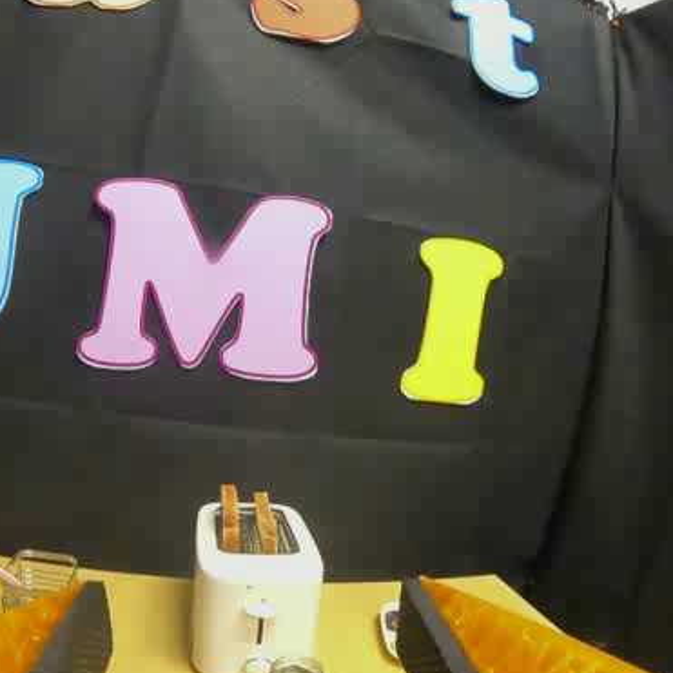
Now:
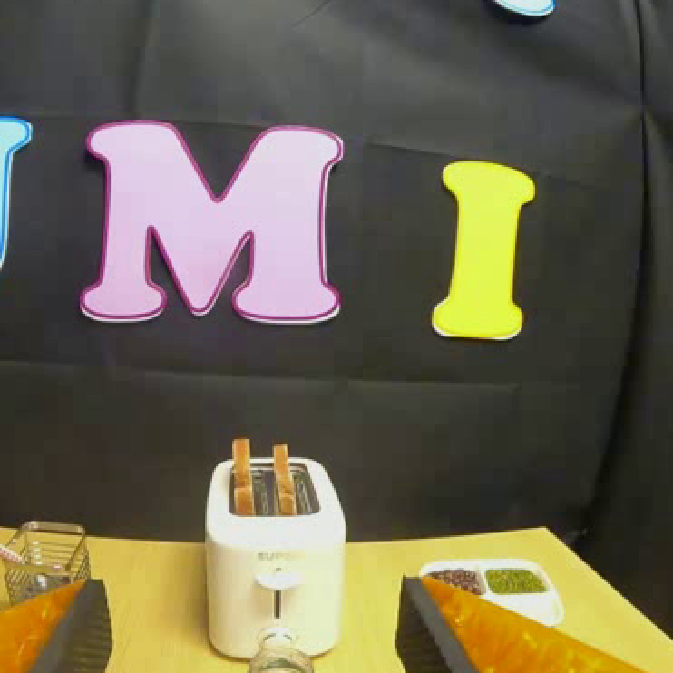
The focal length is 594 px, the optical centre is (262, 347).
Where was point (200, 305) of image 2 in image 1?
[189, 359]
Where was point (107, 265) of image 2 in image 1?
[105, 314]
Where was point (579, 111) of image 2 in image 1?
[552, 192]
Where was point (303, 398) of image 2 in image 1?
[279, 450]
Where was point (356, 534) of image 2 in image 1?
[330, 574]
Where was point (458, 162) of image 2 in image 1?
[435, 238]
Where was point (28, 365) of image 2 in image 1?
[21, 402]
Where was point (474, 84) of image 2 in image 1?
[457, 161]
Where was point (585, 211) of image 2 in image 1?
[548, 288]
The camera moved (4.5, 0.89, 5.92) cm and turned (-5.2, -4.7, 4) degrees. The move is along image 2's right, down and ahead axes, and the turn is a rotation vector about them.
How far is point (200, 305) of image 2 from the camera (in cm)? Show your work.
In image 1: (189, 359)
Lens distortion: small
Without the rotation = (189, 359) rotated by (5.2, 4.7, -4) degrees = (237, 308)
Disparity in x = 237 - 200 = 37 px
Pixels from centre = 237 - 262 = -25 px
Depth = (focal length * move right - pixels from centre * move ahead) / disparity = (594 * 4.5 - (-25) * 5.92) / 37 = (2673 - (-148)) / 37 = 2821 / 37 = 76.2 cm
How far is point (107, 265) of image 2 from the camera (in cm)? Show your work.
In image 1: (105, 314)
Lens distortion: too large to triangulate
Depth ~ 75.7 cm
